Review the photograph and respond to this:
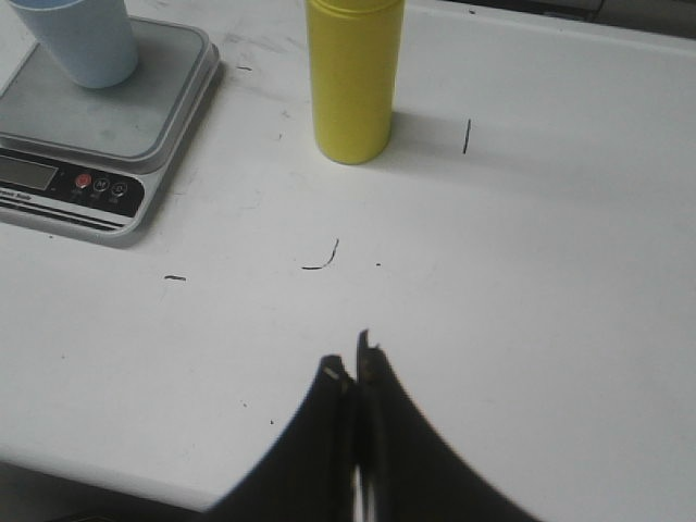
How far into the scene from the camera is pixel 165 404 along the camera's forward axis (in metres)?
0.348

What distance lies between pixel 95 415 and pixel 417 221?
0.261 meters

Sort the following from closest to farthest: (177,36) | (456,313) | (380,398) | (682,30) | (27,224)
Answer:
(380,398) → (456,313) → (27,224) → (177,36) → (682,30)

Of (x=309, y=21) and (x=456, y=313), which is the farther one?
(x=456, y=313)

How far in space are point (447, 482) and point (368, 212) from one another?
0.357 m

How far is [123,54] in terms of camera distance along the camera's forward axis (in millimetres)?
407

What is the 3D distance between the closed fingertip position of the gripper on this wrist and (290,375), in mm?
251

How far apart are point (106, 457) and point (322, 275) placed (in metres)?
0.180

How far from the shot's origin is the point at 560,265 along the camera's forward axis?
1.310 feet

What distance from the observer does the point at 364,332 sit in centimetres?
37.3

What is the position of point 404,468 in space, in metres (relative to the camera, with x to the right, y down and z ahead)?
(0.008, 0.029, 0.072)

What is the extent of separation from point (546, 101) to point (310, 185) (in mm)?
226

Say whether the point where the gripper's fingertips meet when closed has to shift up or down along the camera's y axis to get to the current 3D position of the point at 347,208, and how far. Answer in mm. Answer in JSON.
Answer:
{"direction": "up", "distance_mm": 64}

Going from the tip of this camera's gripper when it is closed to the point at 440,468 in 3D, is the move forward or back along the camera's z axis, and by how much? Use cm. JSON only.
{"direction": "back", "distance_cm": 4.5}

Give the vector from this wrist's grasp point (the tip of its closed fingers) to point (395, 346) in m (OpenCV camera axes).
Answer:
(0.032, 0.036, 0.252)

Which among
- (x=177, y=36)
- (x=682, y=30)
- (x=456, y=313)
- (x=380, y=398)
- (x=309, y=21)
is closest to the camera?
(x=380, y=398)

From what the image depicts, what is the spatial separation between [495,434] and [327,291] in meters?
0.145

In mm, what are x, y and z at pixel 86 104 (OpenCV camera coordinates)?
(-199, -111, 417)

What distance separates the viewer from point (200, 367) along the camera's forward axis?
0.360 metres

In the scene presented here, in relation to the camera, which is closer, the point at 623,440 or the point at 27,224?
the point at 623,440

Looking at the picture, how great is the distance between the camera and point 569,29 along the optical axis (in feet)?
1.708

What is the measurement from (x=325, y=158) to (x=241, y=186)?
0.239 ft

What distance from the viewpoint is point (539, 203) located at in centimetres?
42.6

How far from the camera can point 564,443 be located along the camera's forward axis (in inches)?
13.30

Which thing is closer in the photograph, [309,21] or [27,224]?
[309,21]

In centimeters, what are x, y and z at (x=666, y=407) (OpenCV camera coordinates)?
(20.8, 10.3, 34.9)

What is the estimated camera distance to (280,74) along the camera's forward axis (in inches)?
19.17
